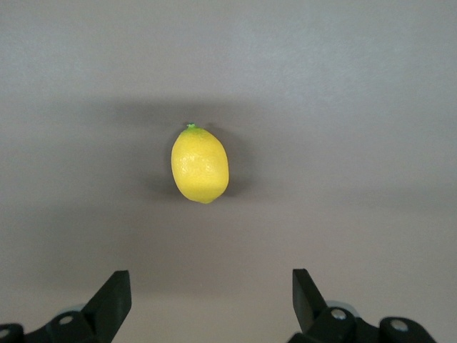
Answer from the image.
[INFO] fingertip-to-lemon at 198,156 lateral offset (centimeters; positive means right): -2
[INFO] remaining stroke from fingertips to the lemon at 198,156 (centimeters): 14
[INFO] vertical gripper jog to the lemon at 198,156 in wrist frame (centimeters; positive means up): 6
